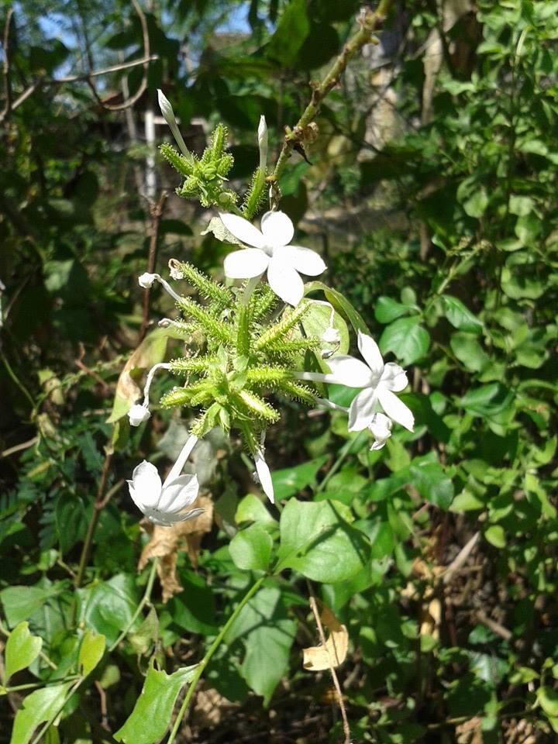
Prompt: Please report the distance between the lens and the green leaf @ (263, 641).
Response: Around 33.9 cm

Prompt: how far is the flower cluster @ (252, 342) from the green leaf @ (263, 641) in real life
Response: Around 12.8 cm

Prompt: If you measured straight from the bare twig @ (153, 255) to the white flower @ (371, 385) with a ruler, what would you get?
Response: Around 11.3 cm

Prompt: Range to the flower cluster?
Response: Around 25.6 cm

Prompt: Say the depth of the bare twig @ (153, 255).
Response: Around 32.6 cm

Prompt: distance camera the point at (532, 55)
Response: Around 33.8 cm

Prompt: What depth does the camera see the dry yellow leaf @ (175, 543) at?
Response: Around 32.8 cm

Prompt: State how much farther from the camera the point at (134, 39) is than the white flower @ (371, 385).
Response: Around 20.5 cm

